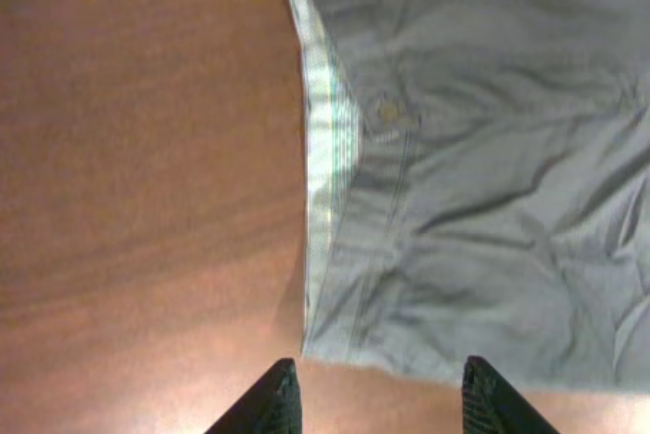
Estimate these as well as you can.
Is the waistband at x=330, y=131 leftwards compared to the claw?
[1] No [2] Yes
2
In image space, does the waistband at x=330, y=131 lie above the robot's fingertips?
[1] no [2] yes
2
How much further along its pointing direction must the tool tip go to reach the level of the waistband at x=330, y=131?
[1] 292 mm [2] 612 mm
1
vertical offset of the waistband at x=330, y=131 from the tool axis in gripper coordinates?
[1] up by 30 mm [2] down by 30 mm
2
